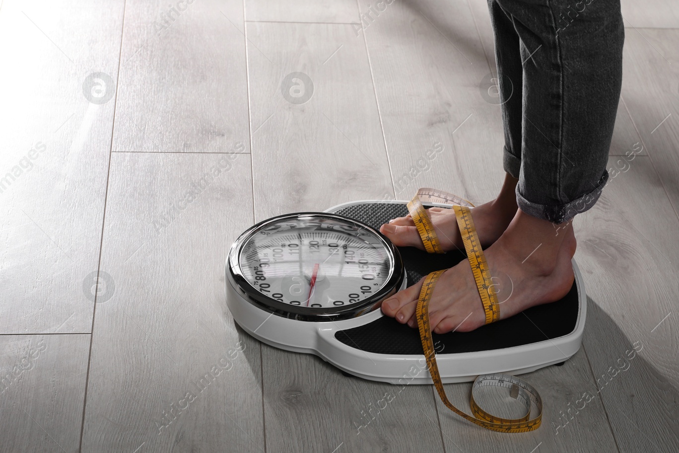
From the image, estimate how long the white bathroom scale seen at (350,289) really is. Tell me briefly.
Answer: around 41 cm
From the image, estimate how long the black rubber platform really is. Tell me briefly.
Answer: around 30 cm
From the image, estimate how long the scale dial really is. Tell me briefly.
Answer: around 21 cm
